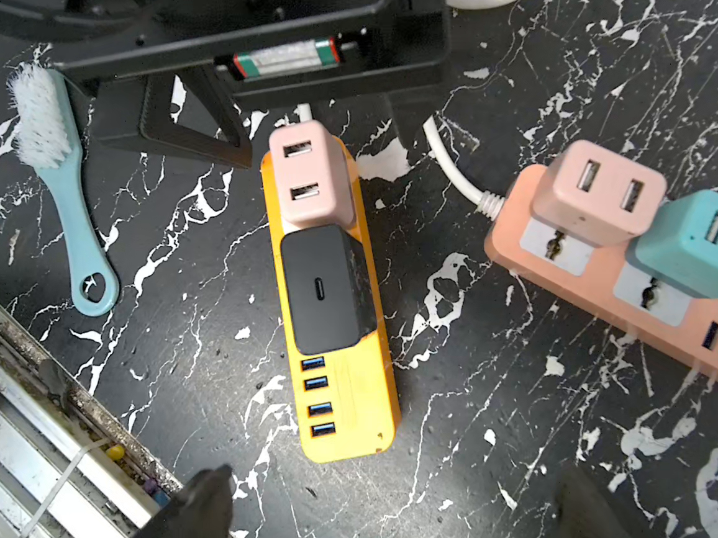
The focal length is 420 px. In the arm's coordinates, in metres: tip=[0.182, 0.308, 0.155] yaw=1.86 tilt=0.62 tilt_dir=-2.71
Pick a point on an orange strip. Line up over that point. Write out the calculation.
Orange strip: pixel (349, 389)
Going straight down, the gripper lands at: (422, 387)
Gap right in the image ≈ -0.035 m
Gap up in the image ≈ 0.003 m
Image right, in the arm's axes = (cos(yaw), sin(yaw)) = (cos(1.86), sin(1.86)) = (-0.285, 0.958)
Image up, in the arm's axes = (-sin(yaw), cos(yaw)) = (-0.958, -0.285)
Move = gap right · image right + gap up · image up = -0.035 · (-0.285, 0.958) + 0.003 · (-0.958, -0.285) = (0.007, -0.034) m
Target = tip + move = (0.182, 0.308) + (0.007, -0.034) = (0.189, 0.274) m
Length of the move = √(0.007² + (-0.034)²) = 0.035 m
Lined up before moving (within 0.02 m)? 0.035 ≥ 0.02, so no
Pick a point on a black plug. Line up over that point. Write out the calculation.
Black plug: pixel (321, 288)
Going straight down, the gripper lands at: (422, 387)
Gap right in the image ≈ -0.040 m
Gap up in the image ≈ 0.047 m
Image right, in the arm's axes = (cos(yaw), sin(yaw)) = (cos(1.86), sin(1.86)) = (-0.285, 0.958)
Image up, in the arm's axes = (-sin(yaw), cos(yaw)) = (-0.958, -0.285)
Move = gap right · image right + gap up · image up = -0.040 · (-0.285, 0.958) + 0.047 · (-0.958, -0.285) = (-0.034, -0.052) m
Target = tip + move = (0.182, 0.308) + (-0.034, -0.052) = (0.148, 0.256) m
Length of the move = √((-0.034)² + (-0.052)²) = 0.062 m
Lined up before moving (within 0.02 m)? 0.062 ≥ 0.02, so no
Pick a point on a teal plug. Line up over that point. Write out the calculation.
Teal plug: pixel (714, 243)
Going straight down, the gripper lands at: (422, 387)
Gap right in the image ≈ 0.116 m
Gap up in the image ≈ 0.064 m
Image right, in the arm's axes = (cos(yaw), sin(yaw)) = (cos(1.86), sin(1.86)) = (-0.285, 0.958)
Image up, in the arm's axes = (-sin(yaw), cos(yaw)) = (-0.958, -0.285)
Move = gap right · image right + gap up · image up = 0.116 · (-0.285, 0.958) + 0.064 · (-0.958, -0.285) = (-0.094, 0.093) m
Target = tip + move = (0.182, 0.308) + (-0.094, 0.093) = (0.088, 0.401) m
Length of the move = √((-0.094)² + 0.093²) = 0.132 m
Lined up before moving (within 0.02 m)? 0.132 ≥ 0.02, so no
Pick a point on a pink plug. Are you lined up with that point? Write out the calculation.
Pink plug: pixel (312, 177)
Going straight down, the gripper lands at: (422, 387)
Gap right in the image ≈ -0.044 m
Gap up in the image ≈ 0.093 m
Image right, in the arm's axes = (cos(yaw), sin(yaw)) = (cos(1.86), sin(1.86)) = (-0.285, 0.958)
Image up, in the arm's axes = (-sin(yaw), cos(yaw)) = (-0.958, -0.285)
Move = gap right · image right + gap up · image up = -0.044 · (-0.285, 0.958) + 0.093 · (-0.958, -0.285) = (-0.077, -0.069) m
Target = tip + move = (0.182, 0.308) + (-0.077, -0.069) = (0.105, 0.239) m
Length of the move = √((-0.077)² + (-0.069)²) = 0.103 m
Lined up (within 0.02 m)? 0.103 ≥ 0.02, so no
